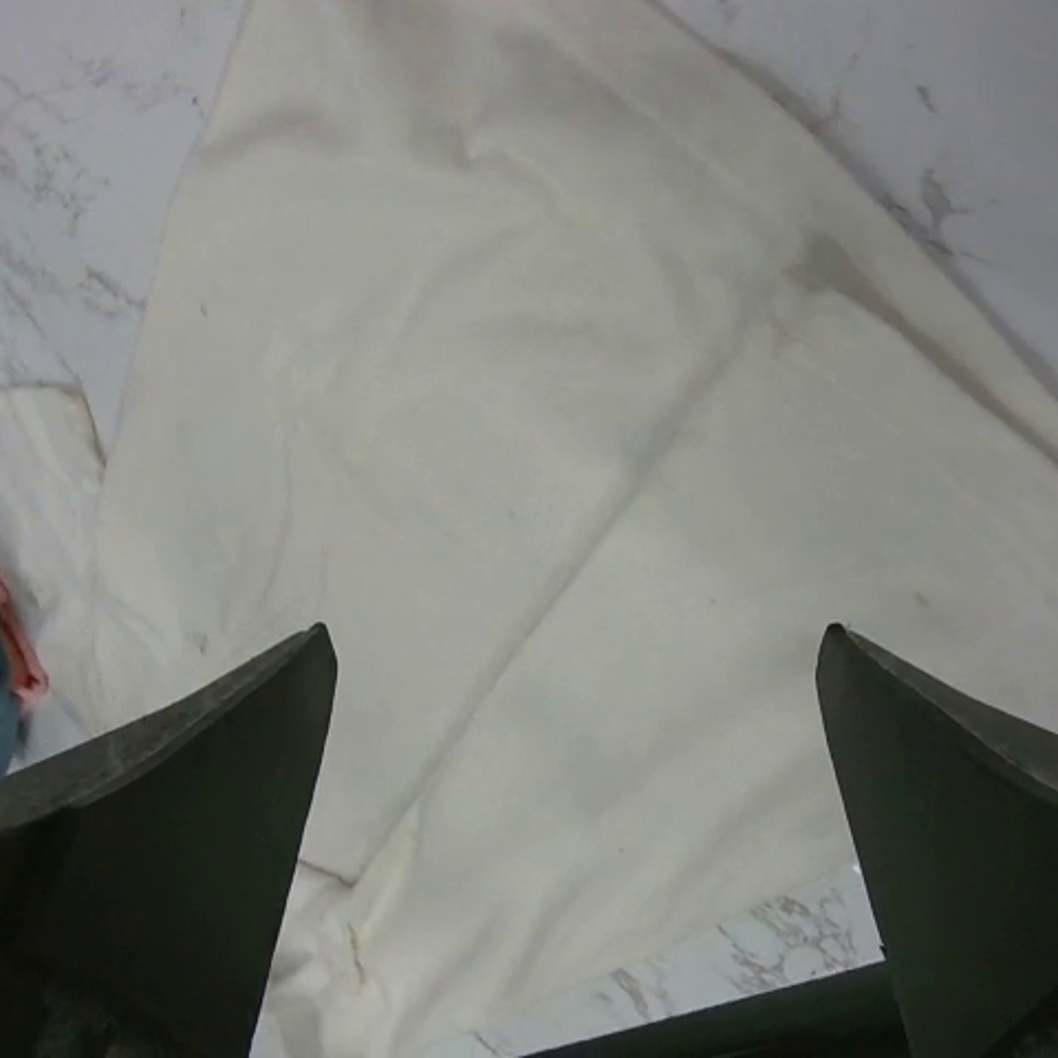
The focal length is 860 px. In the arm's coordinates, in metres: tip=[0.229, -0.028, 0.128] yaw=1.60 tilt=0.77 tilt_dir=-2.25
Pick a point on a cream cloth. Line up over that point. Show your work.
Cream cloth: at (547, 380)
Where the gripper would land: (828, 474)
Error right in the image ≈ -0.096 m
Error up in the image ≈ 0.015 m
Image right, in the arm's axes = (cos(yaw), sin(yaw)) = (cos(1.60), sin(1.60)) = (-0.029, 1.000)
Image up, in the arm's axes = (-sin(yaw), cos(yaw)) = (-1.000, -0.029)
Move = error right × image right + error up × image up = -0.096 × (-0.029, 1.000) + 0.015 × (-1.000, -0.029) = (-0.012, -0.096) m
Target = tip + move = (0.229, -0.028) + (-0.012, -0.096) = (0.217, -0.124) m
Distance to move = √((-0.012)² + (-0.096)²) = 0.097 m
Lined up to begin with (within 0.02 m)? 0.097 ≥ 0.02, so no
